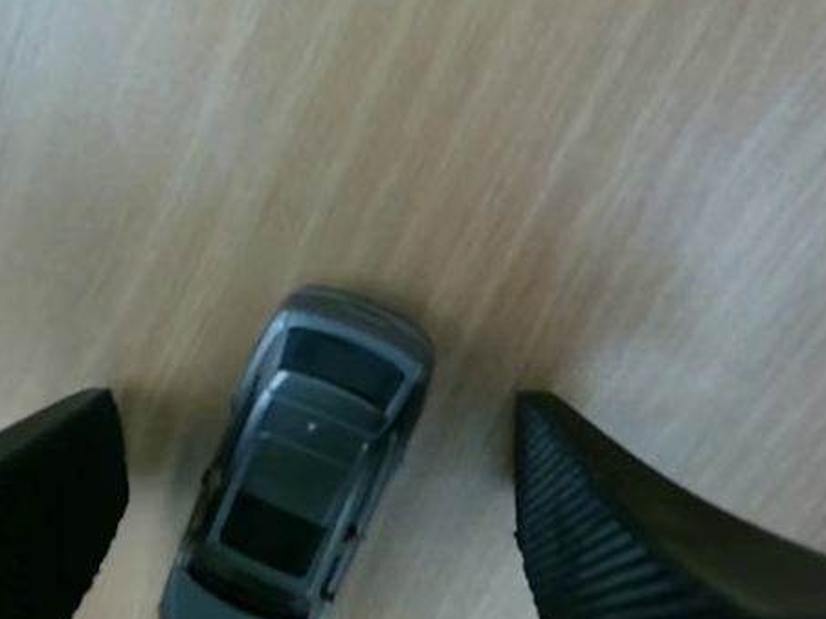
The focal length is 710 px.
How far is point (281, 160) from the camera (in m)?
0.11
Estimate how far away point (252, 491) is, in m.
0.10
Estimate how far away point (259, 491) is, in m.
0.10
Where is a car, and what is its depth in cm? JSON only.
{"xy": [327, 401], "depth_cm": 10.1}
